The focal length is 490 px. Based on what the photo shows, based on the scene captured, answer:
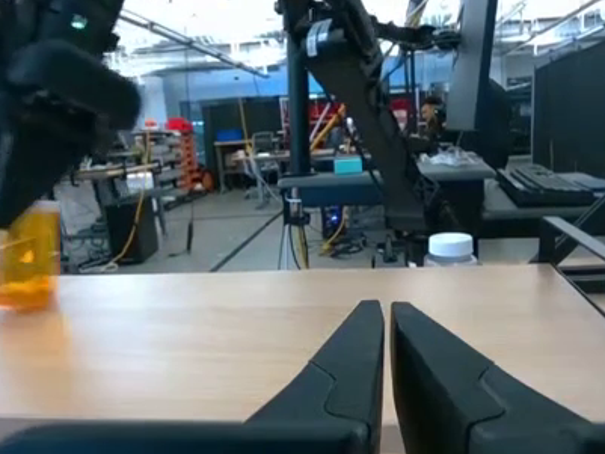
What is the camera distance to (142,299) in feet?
1.110

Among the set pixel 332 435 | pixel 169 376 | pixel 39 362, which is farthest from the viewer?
pixel 39 362

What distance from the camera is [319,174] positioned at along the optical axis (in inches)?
43.48

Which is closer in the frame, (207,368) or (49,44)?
(207,368)

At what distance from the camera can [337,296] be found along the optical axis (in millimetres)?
318

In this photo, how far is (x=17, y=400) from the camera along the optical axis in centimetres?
21.3

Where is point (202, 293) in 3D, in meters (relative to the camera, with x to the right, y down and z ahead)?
(-0.067, 0.045, 0.339)

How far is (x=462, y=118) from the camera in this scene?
0.970 meters

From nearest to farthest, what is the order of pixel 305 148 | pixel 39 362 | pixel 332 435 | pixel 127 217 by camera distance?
1. pixel 332 435
2. pixel 39 362
3. pixel 305 148
4. pixel 127 217

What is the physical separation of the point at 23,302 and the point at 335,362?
0.319 meters

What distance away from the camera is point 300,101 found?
42.00 inches

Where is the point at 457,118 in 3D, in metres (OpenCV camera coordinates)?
(0.322, -0.224, 0.991)

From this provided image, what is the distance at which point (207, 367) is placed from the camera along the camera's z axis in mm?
227

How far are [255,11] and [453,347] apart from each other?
15.114 feet

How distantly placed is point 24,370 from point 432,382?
23.5 centimetres

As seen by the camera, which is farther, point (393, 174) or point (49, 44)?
point (393, 174)

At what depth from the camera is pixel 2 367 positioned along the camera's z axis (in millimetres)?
248

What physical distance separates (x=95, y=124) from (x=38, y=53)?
2.12 inches

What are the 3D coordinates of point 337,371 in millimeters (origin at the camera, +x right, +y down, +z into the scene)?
(5, 21, 71)

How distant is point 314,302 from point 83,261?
3893 mm

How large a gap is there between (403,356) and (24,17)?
33.6 centimetres

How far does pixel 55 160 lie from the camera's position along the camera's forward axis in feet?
1.027

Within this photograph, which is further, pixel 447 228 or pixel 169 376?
pixel 447 228
